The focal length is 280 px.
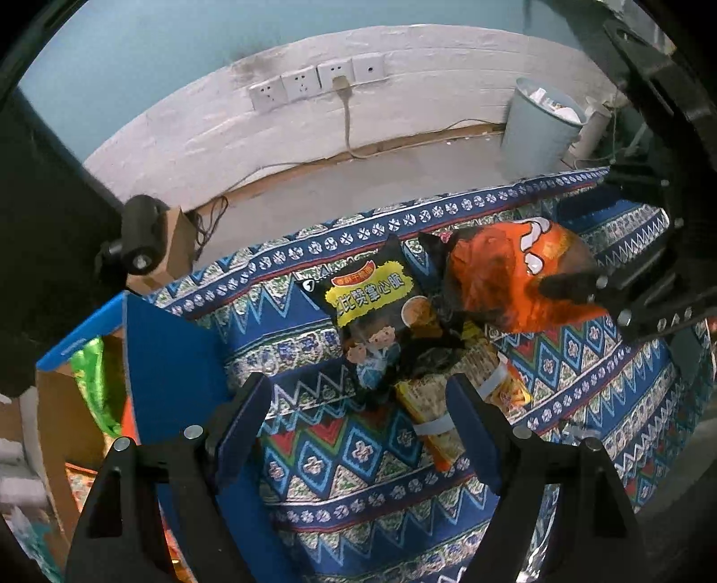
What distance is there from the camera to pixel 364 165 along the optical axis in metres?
0.749

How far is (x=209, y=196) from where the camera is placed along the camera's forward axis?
721mm

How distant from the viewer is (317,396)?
19.0 cm

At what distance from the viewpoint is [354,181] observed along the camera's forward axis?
73.4 cm

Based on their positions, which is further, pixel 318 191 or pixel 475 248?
pixel 318 191

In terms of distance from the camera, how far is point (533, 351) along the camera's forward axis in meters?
0.204

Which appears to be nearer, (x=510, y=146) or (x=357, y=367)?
(x=357, y=367)

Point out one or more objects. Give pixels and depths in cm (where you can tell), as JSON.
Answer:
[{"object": "yellow cracker pack", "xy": [439, 399]}, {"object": "black-and-yellow bag", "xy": [377, 314], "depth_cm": 17.8}, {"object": "small cardboard box", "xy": [176, 247], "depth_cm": 63.8}, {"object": "blue-sided cardboard box", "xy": [153, 359], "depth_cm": 13.0}, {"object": "wall sockets", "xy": [314, 81], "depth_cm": 49.8}, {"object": "grey waste bin", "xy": [538, 130], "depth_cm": 50.9}]

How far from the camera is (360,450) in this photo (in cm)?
17.8

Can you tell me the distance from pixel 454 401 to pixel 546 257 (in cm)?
13.1

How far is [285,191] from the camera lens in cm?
74.8

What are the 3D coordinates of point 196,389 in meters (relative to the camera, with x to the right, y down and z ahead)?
(-0.113, 0.061, 0.163)

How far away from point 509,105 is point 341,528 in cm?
110.9

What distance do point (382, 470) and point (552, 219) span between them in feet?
0.938

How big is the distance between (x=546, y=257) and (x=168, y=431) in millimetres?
265

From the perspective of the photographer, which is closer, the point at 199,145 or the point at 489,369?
the point at 489,369

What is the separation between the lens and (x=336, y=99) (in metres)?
0.566

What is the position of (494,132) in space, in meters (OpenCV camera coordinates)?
(0.498, -0.611, 0.764)
